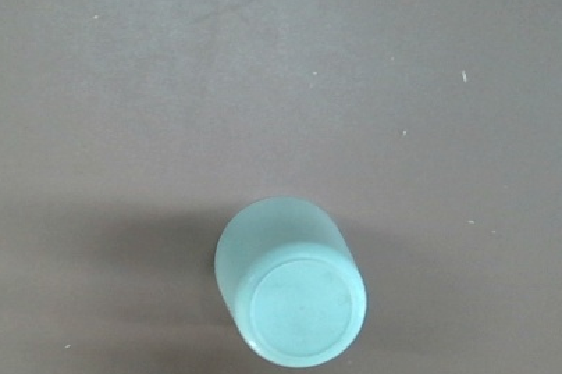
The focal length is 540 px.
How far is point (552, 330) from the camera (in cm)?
31.6
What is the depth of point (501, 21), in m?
0.279
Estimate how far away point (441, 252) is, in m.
0.306
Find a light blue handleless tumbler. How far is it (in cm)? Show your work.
Location: (290, 281)
Edge pixels: (230, 310), (350, 254)
Size in pixels = √((350 - 230)² + (310 - 254)²) = 132 px
Actual size ≈ 5.7 cm
Distance = focal length · actual size / size in pixels = 540 · 5.7 / 132 = 23.3 cm
